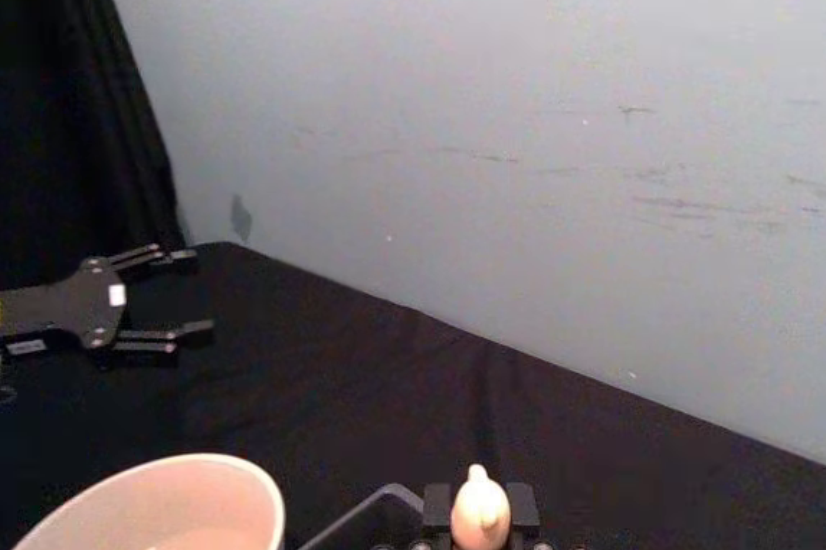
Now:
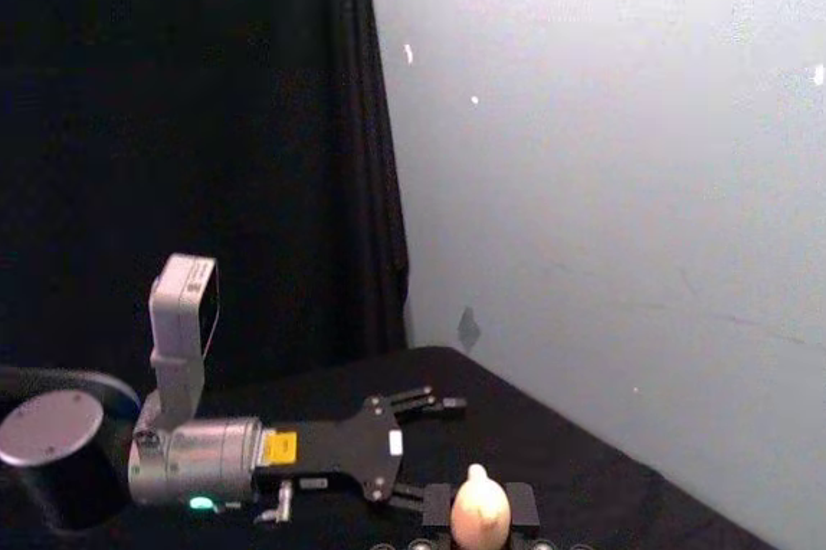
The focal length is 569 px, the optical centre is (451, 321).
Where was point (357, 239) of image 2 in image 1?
[101, 135]
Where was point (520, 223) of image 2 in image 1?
[262, 91]
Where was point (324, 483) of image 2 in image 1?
[40, 344]
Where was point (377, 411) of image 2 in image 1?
[96, 270]
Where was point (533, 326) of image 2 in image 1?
[294, 198]
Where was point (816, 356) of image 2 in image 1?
[508, 169]
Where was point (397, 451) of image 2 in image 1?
[119, 302]
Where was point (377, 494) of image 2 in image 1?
[97, 342]
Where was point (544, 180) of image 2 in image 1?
[275, 40]
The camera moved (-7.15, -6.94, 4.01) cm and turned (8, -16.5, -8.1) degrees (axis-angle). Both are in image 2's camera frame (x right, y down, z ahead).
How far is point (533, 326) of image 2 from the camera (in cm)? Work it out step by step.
In image 1: (294, 198)
Lens distortion: small
With the camera's turn undone = (294, 198) rotated by (-8, 16.5, 8.1) degrees = (475, 274)
Disparity in x = 475 - 533 = -58 px
Pixels from centre = 475 - 451 = 24 px
Depth = (focal length * move right - pixels from centre * move ahead) / disparity = (569 * (-7.15) - 24 * 4.01) / (-58) = (-4068.35 - 96.24) / (-58) = -4164.59 / (-58) = 71.8 cm
